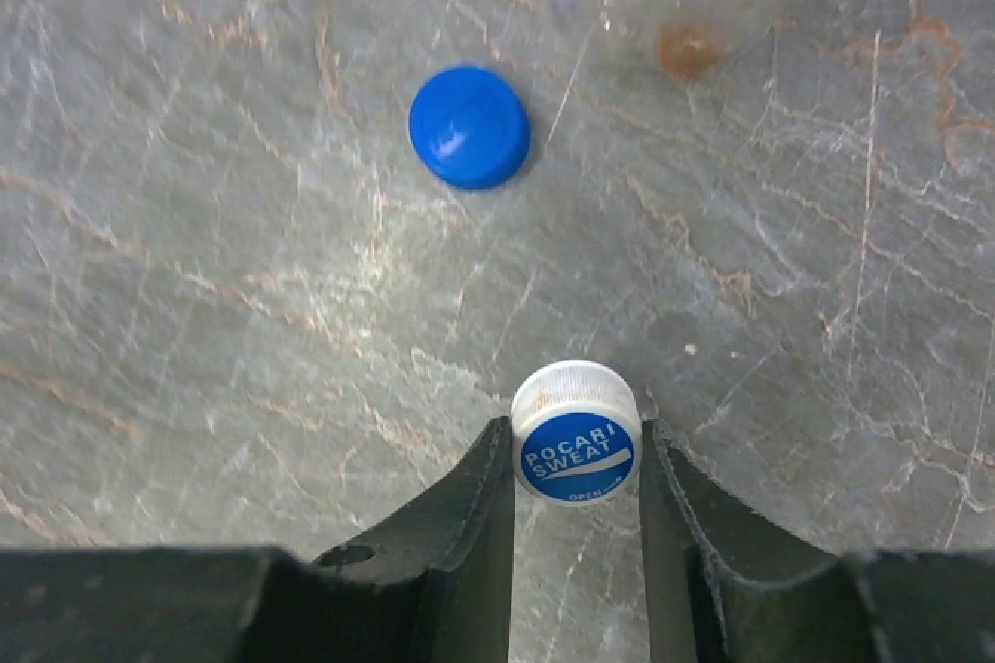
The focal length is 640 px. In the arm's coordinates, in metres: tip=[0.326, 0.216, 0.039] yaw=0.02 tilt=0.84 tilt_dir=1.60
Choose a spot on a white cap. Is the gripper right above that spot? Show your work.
White cap: pixel (575, 412)
Where the gripper would land: (581, 431)
Gap right in the image ≈ 0.000 m
Gap up in the image ≈ 0.007 m
Image right, in the arm's axes = (cos(yaw), sin(yaw)) = (cos(0.02), sin(0.02)) = (1.000, 0.020)
Image up, in the arm's axes = (-sin(yaw), cos(yaw)) = (-0.020, 1.000)
Move = gap right · image right + gap up · image up = 0.000 · (1.000, 0.020) + 0.007 · (-0.020, 1.000) = (0.000, 0.007) m
Target = tip + move = (0.326, 0.216) + (0.000, 0.007) = (0.326, 0.223) m
Length of the move = √(0.000² + 0.007²) = 0.007 m
Lined up (within 0.02 m)? 0.007 < 0.02, so yes
